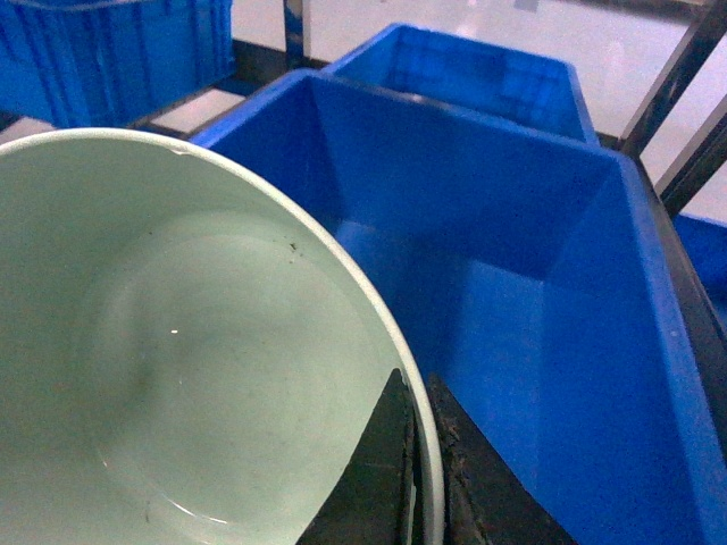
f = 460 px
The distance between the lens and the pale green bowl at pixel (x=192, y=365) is 4.8 inches.
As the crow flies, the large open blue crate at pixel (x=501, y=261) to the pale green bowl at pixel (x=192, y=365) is 18.5 inches.
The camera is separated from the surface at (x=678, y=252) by 23.3 inches.
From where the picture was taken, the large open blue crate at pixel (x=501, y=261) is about 21.4 inches away.
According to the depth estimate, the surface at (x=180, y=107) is 33.1 inches from the camera.
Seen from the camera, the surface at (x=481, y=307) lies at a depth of 19.7 inches.
